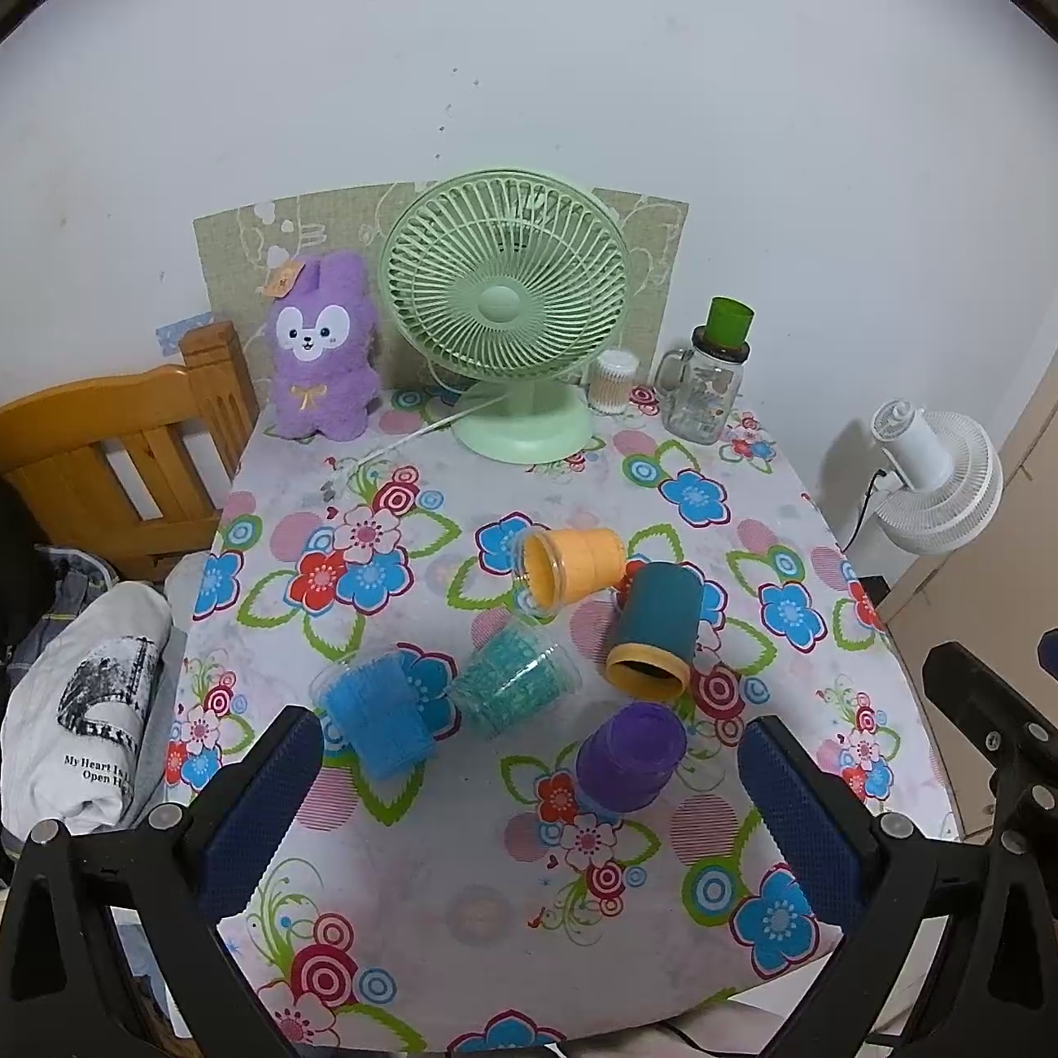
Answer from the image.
The orange cup @ <574, 564> length? No need to be exact. 96 millimeters
Could you check which is nearer to the camera, the turquoise beaded cup @ <519, 674> or the purple plush toy @ <324, 359>? the turquoise beaded cup
Seen from the camera, which is farther off, the green cap @ <727, 323> or the purple cup @ <629, 758>? the green cap
When you look at this photo, can you tell me which of the two, the orange cup @ <574, 564> or the blue cup @ <381, 717>, is positioned farther away from the camera that took it? the orange cup
Would you mind estimating how wide the turquoise beaded cup @ <519, 674> is? No need to be exact. 80 millimeters
Please work out how wide the orange cup @ <574, 564> is. No need to be exact. 62 millimeters
Which is nearest the camera out of the green fan @ <507, 302> and the wooden chair @ <116, 465>? the green fan
